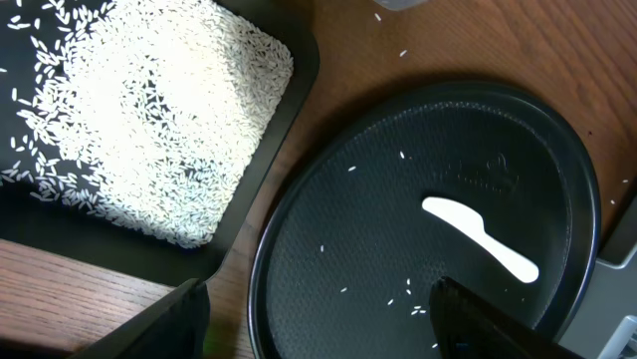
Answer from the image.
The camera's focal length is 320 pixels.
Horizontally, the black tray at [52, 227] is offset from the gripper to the left.
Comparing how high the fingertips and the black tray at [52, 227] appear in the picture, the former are lower.
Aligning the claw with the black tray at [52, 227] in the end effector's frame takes 17.0 cm to the left and 4.4 cm down.
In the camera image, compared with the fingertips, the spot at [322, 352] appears lower.
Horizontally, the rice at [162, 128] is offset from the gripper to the left.
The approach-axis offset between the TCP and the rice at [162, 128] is 13.8 cm.
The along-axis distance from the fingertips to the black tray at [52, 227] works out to 9.8 cm.
